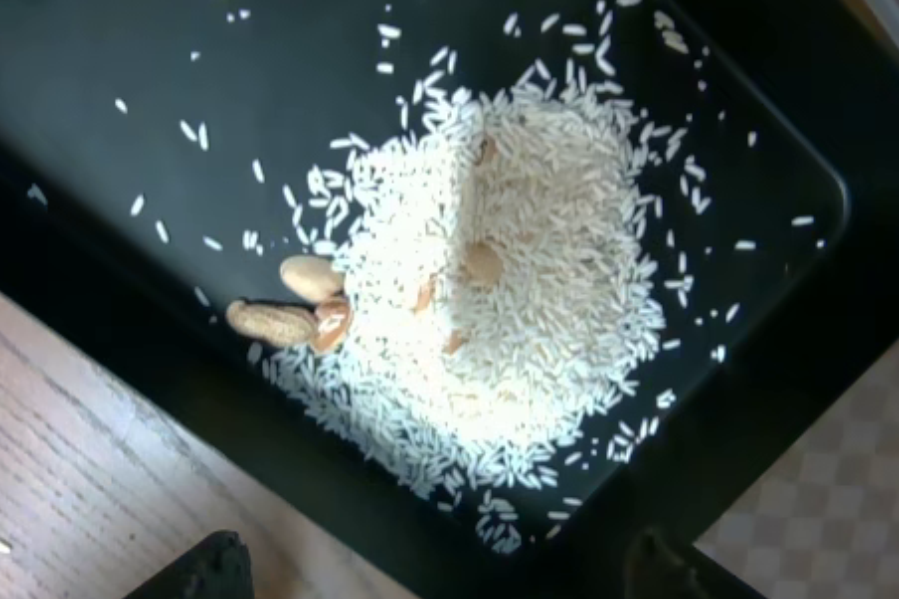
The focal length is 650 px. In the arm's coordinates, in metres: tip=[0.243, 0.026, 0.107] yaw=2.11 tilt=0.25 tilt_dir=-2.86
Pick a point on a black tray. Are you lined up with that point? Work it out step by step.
Black tray: pixel (860, 162)
Going straight down, the gripper lands at: (407, 365)
Offset right in the image ≈ 0.135 m
Offset up in the image ≈ 0.065 m
Image right, in the arm's axes = (cos(yaw), sin(yaw)) = (cos(2.11), sin(2.11)) = (-0.513, 0.858)
Image up, in the arm's axes = (-sin(yaw), cos(yaw)) = (-0.858, -0.513)
Move = offset right · image right + offset up · image up = 0.135 · (-0.513, 0.858) + 0.065 · (-0.858, -0.513) = (-0.125, 0.082) m
Target = tip + move = (0.243, 0.026) + (-0.125, 0.082) = (0.118, 0.108) m
Distance to move = √((-0.125)² + 0.082²) = 0.149 m
Lined up (within 0.02 m)? 0.149 ≥ 0.02, so no
